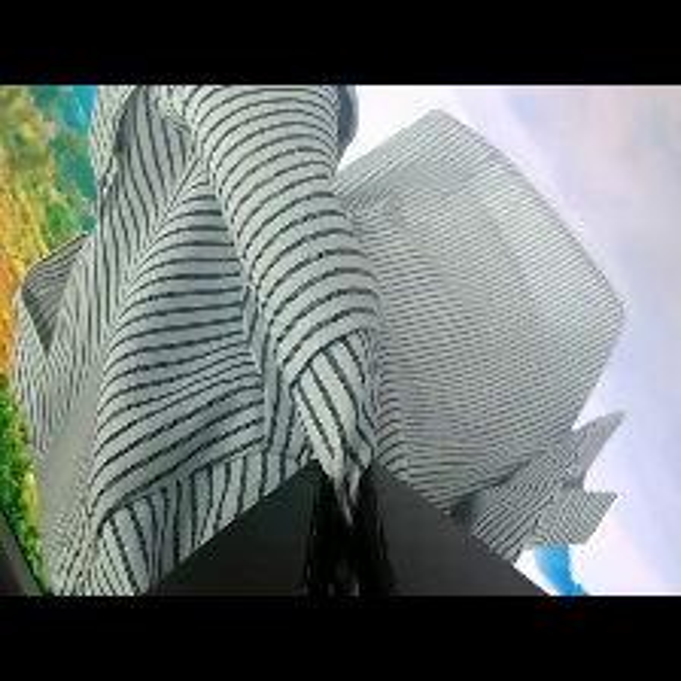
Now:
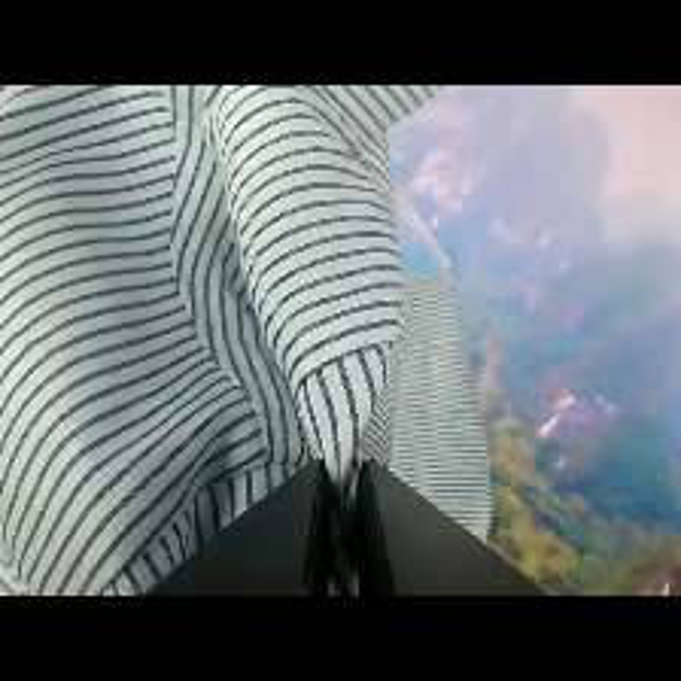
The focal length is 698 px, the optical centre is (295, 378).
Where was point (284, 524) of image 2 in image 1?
on the gripper
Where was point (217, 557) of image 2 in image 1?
on the gripper
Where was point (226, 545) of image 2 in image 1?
on the gripper
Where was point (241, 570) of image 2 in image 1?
on the gripper
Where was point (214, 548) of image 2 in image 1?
on the gripper
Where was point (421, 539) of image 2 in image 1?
on the gripper
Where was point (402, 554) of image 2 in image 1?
on the gripper
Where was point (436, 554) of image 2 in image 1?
on the gripper
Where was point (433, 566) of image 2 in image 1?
on the gripper
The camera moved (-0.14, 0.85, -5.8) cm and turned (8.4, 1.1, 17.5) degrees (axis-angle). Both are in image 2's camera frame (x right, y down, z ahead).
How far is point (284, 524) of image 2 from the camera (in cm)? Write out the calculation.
Same point in image 1: it moves with the camera, so can't triangulate
Depth by eye ≈ 12.7 cm
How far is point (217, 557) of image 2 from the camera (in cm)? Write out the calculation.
Same point in image 1: it moves with the camera, so can't triangulate
Depth by eye ≈ 11.2 cm
